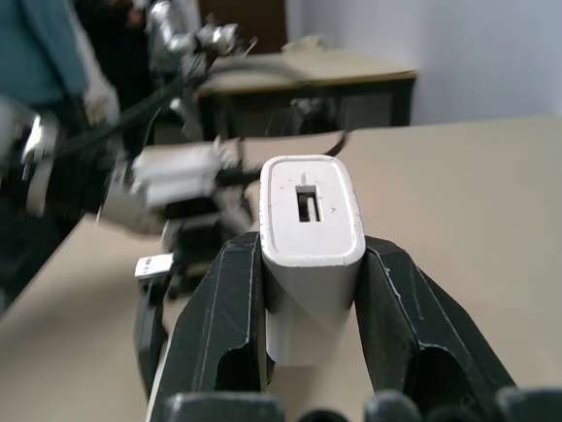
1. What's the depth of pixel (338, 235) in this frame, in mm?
85
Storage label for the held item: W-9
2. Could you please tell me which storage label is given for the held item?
The storage label given for the held item is W-9.
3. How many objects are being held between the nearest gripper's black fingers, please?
Just one.
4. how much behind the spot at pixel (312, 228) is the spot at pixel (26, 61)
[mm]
814
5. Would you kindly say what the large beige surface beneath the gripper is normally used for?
It looks like a tabletop, normally used for working at and putting things on.
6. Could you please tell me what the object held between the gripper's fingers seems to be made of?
It seems to be made of smooth, hard plastic.
